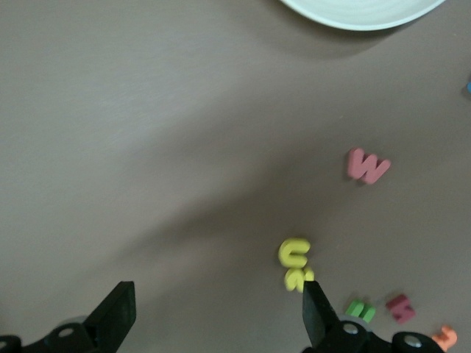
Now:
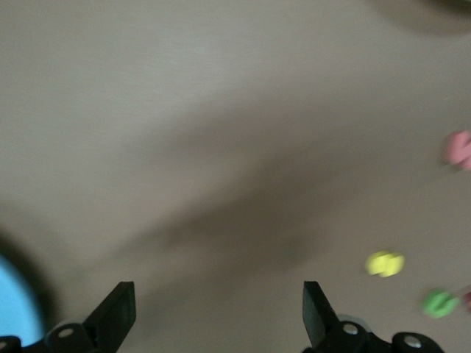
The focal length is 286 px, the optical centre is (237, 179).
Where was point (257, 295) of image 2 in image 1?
[178, 314]
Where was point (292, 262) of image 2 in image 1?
[209, 281]
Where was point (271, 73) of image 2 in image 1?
[165, 104]
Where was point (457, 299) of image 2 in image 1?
[378, 308]
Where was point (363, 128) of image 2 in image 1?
[263, 150]
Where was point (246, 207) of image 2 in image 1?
[157, 230]
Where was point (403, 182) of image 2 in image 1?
[310, 199]
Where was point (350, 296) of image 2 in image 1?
[272, 310]
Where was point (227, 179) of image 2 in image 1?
[134, 206]
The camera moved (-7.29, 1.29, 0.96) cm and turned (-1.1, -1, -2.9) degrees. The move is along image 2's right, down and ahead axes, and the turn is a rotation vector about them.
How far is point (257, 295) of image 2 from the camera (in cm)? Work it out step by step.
Same point in image 1: (178, 314)
Lens distortion: small
Without the rotation = (178, 314) rotated by (1.1, 1, 2.9) degrees = (177, 304)
Disparity in x = 177 − 257 = -80 px
Pixels from centre = 177 − 237 = -60 px
Depth = (focal length × move right − pixels from centre × move ahead) / disparity = (286 × (-7.29) − (-60) × 0.96) / (-80) = (-2084.94 − (-57.6)) / (-80) = -2027.34 / (-80) = 25.3 cm
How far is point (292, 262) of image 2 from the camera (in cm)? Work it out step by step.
Same point in image 1: (209, 281)
Lens distortion: small
Without the rotation = (209, 281) rotated by (1.1, 1, 2.9) degrees = (209, 273)
Disparity in x = 209 − 292 = -83 px
Pixels from centre = 209 − 237 = -28 px
Depth = (focal length × move right − pixels from centre × move ahead) / disparity = (286 × (-7.29) − (-28) × 0.96) / (-83) = (-2084.94 − (-26.88)) / (-83) = -2058.06 / (-83) = 24.8 cm
